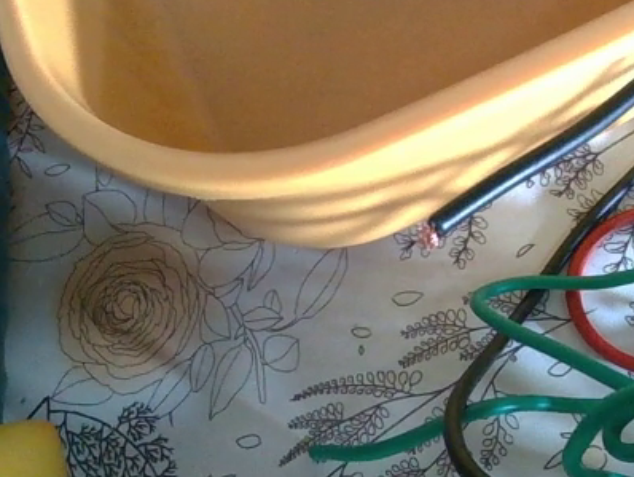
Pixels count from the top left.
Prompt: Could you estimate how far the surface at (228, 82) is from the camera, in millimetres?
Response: 170 millimetres

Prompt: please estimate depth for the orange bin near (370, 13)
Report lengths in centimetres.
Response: 16.8 centimetres

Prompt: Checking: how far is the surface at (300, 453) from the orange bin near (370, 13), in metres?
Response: 0.114 metres

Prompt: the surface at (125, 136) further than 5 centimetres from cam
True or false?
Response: true

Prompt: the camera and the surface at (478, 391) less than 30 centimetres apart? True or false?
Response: true

